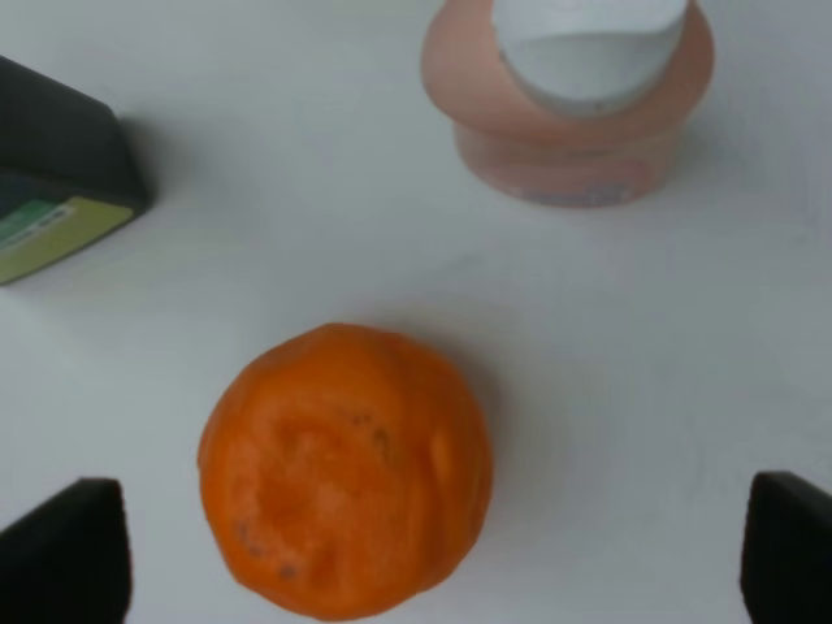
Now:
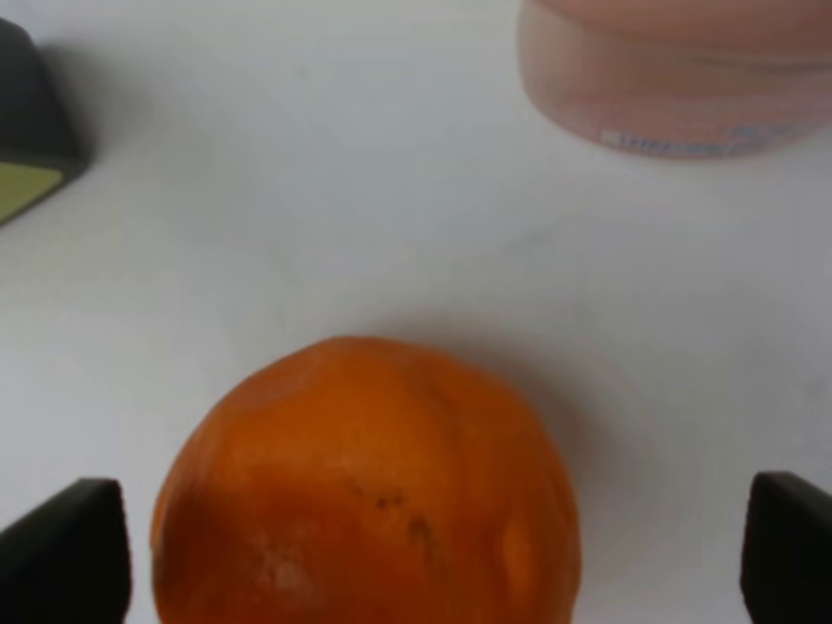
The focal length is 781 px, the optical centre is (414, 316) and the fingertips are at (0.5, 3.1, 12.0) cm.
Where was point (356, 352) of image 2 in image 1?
[343, 331]
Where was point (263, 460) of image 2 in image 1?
[279, 397]
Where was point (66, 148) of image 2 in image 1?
[137, 192]
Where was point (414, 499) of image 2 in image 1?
[377, 418]
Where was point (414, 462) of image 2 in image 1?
[378, 395]
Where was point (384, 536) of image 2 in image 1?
[357, 441]
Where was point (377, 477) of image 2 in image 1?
[354, 405]
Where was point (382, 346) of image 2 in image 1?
[361, 329]
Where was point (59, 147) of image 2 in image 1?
[131, 191]
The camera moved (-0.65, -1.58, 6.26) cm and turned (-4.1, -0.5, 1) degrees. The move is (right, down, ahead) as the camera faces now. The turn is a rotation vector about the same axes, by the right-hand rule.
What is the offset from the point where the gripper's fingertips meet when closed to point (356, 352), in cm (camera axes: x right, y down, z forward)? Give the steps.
Same point in image 1: (343, 331)
Lens distortion: small
Corrected for the turn = (343, 331) rotated by (4.1, 0.5, -1) degrees = (350, 276)
Disparity in y = 276 - 352 = -76 px
Pixels from centre = 276 - 316 = -40 px
Depth = (focal length · move down - pixels from centre · move ahead) / disparity = (781 · (-1.58) - (-40) · 6.26) / (-76) = (-1233.98 - (-250.4)) / (-76) = -983.58 / (-76) = 12.9 cm
Right of the camera = (x - centre x) · depth / focal length = (356 - 414) · 12.9 / 781 = -1.0 cm
Down from the camera = (y - centre y) · depth / focal length = (352 - 316) · 12.9 / 781 = 0.6 cm
Offset = (right, down, depth) - fingertips = (-1.0, 0.6, 12.9) - (0.5, 3.1, 12.0) = (-1.5, -2.5, 0.9) cm
If I closed now, would that point be between the fingertips? no
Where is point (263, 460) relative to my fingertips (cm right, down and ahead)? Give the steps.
Same point in image 1: (279, 397)
Lens distortion: small
Corrected for the turn = (279, 397) rotated by (4.1, 0.5, -1) degrees = (288, 343)
Disparity in y = 343 - 460 = -117 px
Pixels from centre = 343 - 316 = 27 px
Depth = (focal length · move down - pixels from centre · move ahead) / disparity = (781 · (-1.58) - 27 · 6.26) / (-117) = (-1233.98 - 169.02) / (-117) = -1403 / (-117) = 12.0 cm
Right of the camera = (x - centre x) · depth / focal length = (263 - 414) · 12.0 / 781 = -2.3 cm
Down from the camera = (y - centre y) · depth / focal length = (460 - 316) · 12.0 / 781 = 2.2 cm
Offset = (right, down, depth) - fingertips = (-2.3, 2.2, 12.0) - (0.5, 3.1, 12.0) = (-2.8, -0.9, 0.0) cm
If I closed now, would that point be between the fingertips? maybe
